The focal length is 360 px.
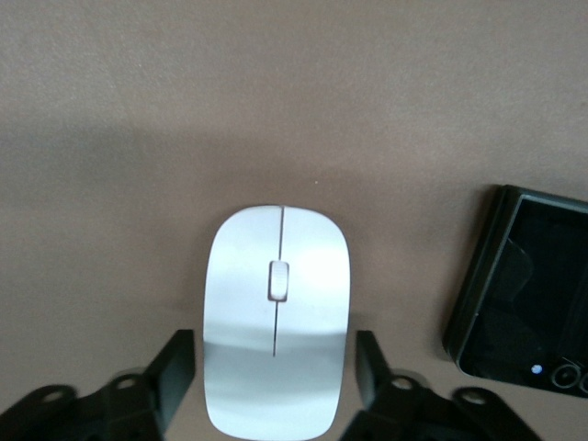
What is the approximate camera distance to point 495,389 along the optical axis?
0.168m

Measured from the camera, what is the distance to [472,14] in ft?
0.434

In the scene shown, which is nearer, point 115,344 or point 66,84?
point 66,84

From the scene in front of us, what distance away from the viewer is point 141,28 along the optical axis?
0.435ft

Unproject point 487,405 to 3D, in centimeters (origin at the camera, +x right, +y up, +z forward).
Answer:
(5.4, -5.1, 10.0)

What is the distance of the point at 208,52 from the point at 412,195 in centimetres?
9.8

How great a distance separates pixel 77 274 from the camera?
154mm

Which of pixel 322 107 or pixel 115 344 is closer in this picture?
pixel 322 107

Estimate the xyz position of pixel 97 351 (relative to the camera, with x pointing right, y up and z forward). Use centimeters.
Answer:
(-9.2, -5.8, 16.3)

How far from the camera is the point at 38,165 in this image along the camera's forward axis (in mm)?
144

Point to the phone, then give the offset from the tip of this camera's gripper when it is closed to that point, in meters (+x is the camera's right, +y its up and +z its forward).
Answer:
(527, 284), offset (0.105, 0.038, -0.020)

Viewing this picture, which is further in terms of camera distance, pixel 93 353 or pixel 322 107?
pixel 93 353

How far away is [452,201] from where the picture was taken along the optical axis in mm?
148

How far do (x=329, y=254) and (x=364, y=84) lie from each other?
0.221 feet

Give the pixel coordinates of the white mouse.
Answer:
(276, 275)

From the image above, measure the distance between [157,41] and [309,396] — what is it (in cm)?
14.9

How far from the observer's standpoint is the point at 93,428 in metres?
0.101

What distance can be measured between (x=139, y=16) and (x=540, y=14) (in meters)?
0.150

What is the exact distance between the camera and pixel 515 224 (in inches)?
5.45
